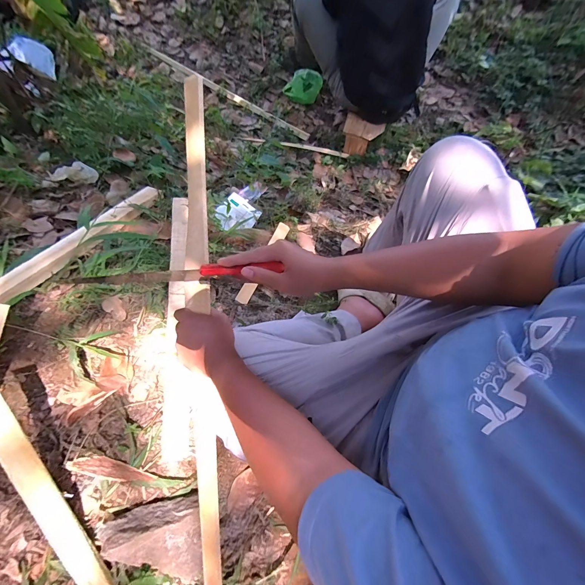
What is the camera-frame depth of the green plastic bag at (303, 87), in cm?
163.0
